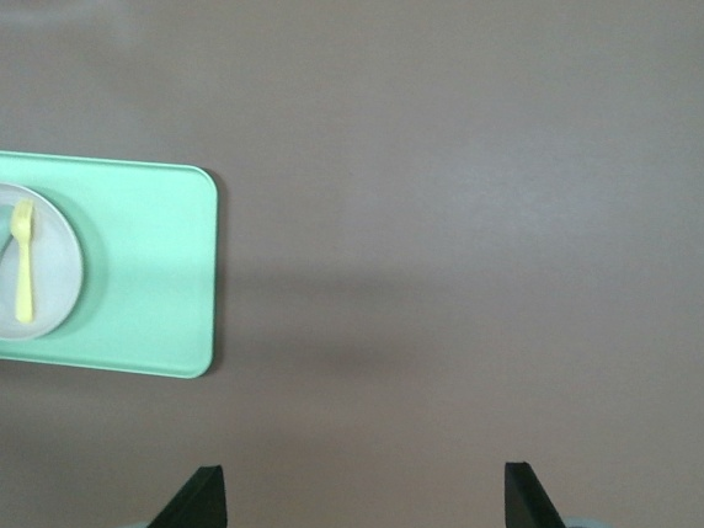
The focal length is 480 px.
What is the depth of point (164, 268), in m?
0.596
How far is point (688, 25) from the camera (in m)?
0.514
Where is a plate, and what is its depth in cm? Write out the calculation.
Pixel: (56, 264)
Edges: (41, 196), (41, 335)
Apparent size = 335 − 196 = 139 px
Actual size ≈ 17.5 cm
Distance from the camera = focal length × actual size / apparent size = 480 × 17.5 / 139 = 60.4 cm
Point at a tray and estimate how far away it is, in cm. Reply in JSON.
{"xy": [149, 283], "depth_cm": 60.0}
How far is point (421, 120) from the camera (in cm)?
55.1
